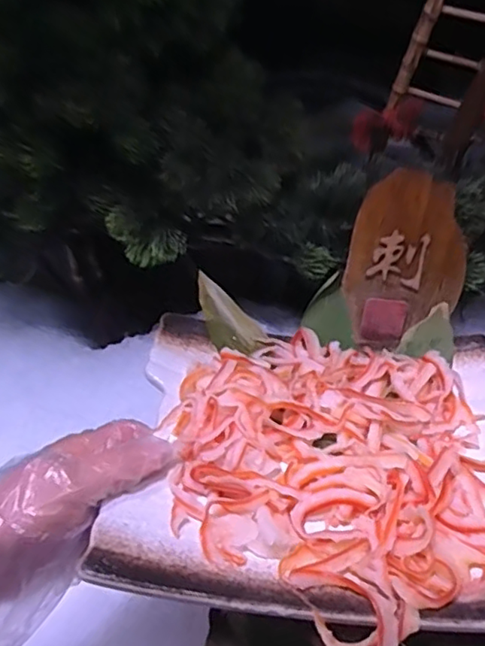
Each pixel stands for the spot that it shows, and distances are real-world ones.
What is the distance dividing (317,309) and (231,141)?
0.145m

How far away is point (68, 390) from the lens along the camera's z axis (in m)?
0.593

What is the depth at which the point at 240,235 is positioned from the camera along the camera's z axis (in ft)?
1.828

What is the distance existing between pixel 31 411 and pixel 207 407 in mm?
291

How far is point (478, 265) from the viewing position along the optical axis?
0.518 metres

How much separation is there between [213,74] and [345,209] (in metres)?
0.151

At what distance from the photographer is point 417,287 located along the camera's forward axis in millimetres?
518

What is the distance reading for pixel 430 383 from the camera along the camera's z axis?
393 millimetres

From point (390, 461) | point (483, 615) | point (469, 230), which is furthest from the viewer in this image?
point (469, 230)

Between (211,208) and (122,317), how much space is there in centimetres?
19.7

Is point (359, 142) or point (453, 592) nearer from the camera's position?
point (453, 592)

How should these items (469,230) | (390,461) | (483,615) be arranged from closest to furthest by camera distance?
(483,615)
(390,461)
(469,230)

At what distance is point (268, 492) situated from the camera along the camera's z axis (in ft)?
1.045

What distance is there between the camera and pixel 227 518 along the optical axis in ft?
1.025

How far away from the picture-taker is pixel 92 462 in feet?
1.007

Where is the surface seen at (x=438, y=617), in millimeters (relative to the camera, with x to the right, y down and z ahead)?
(97, 145, 272)

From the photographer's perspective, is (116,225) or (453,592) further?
(116,225)

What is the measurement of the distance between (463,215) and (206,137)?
216 mm

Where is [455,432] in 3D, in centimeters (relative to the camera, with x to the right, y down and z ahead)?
(13.8, 7.1, 37.1)

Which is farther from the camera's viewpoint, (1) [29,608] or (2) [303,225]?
(2) [303,225]

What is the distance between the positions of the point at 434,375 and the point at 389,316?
0.507 ft

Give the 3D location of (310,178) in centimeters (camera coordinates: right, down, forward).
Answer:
(5.7, -11.8, 50.8)

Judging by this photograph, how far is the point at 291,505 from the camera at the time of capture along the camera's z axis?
32.3cm
